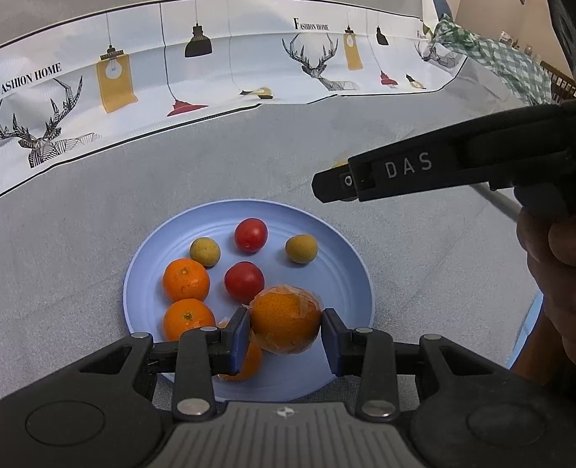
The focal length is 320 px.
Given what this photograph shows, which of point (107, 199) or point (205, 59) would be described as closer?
point (107, 199)

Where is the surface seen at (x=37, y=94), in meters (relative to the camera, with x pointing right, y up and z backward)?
(-0.397, 0.225, -0.344)

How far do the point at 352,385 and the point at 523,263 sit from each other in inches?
12.25

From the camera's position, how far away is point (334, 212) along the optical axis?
35.2 cm

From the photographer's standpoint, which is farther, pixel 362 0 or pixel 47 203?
pixel 362 0

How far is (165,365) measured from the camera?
0.091 m

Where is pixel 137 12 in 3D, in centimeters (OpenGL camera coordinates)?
(-25.8, 38.3, -39.7)

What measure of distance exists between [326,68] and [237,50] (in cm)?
26.4

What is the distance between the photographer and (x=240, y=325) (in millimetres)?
122

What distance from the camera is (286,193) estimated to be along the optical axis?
1.215ft

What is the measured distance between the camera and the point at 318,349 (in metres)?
0.227

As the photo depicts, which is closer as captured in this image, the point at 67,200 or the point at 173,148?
the point at 67,200

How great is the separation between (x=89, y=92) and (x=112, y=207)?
27.6 centimetres

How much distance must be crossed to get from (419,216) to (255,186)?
8.09 inches

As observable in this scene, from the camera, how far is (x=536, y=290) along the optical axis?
1.005 ft

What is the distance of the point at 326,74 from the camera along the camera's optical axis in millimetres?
724

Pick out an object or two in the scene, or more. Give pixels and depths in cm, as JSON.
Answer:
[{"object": "green checked cloth", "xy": [503, 58], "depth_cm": 87.0}, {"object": "light blue plate", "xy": [347, 252], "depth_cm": 28.2}]

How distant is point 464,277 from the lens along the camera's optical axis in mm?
304
